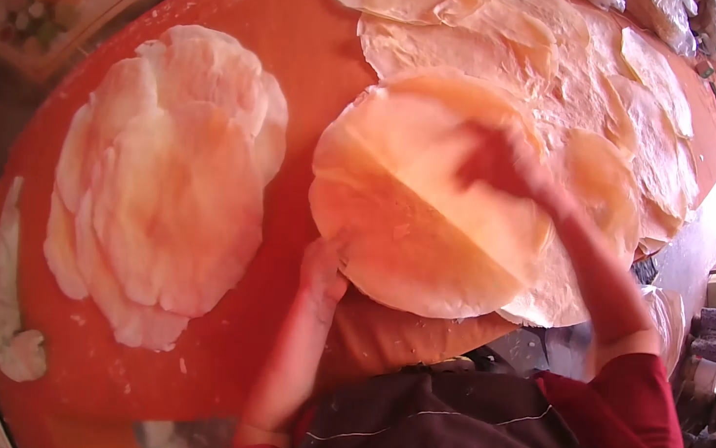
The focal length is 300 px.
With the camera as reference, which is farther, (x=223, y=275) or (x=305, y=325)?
(x=223, y=275)

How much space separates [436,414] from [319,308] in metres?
0.183

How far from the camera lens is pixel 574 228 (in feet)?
0.765

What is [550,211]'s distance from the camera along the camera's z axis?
24.4 cm

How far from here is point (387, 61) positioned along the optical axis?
0.451 metres

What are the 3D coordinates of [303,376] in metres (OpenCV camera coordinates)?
(-0.064, 0.179, 0.318)

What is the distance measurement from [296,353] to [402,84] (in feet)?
1.360

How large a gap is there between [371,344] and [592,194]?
0.429 metres

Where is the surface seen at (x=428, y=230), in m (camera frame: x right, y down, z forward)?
(0.093, 0.009, 0.392)

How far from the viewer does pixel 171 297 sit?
404 mm

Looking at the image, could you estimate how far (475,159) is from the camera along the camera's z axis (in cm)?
30.0

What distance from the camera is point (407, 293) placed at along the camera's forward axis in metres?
0.370

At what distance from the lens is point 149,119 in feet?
1.413

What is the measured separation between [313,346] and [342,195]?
0.653 feet

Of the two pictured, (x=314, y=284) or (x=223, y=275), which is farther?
(x=223, y=275)

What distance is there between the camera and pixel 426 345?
39.2 centimetres

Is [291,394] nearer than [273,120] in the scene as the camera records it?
Yes

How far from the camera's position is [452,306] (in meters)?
0.361

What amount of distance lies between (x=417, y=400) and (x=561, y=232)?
21.5 centimetres

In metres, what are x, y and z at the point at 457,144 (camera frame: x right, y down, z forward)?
(0.109, -0.087, 0.307)

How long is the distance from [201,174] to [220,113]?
0.340 feet
